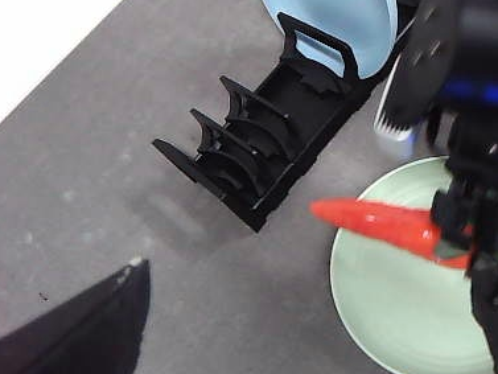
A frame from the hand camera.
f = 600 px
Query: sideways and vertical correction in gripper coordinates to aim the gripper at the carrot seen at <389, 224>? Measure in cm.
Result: Right: 5.4 cm, then down: 12.0 cm.
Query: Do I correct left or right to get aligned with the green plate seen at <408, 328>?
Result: Right.
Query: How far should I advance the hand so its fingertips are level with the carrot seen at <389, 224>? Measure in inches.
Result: 10.3 in.
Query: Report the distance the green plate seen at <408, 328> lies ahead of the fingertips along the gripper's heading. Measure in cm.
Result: 31.5 cm.
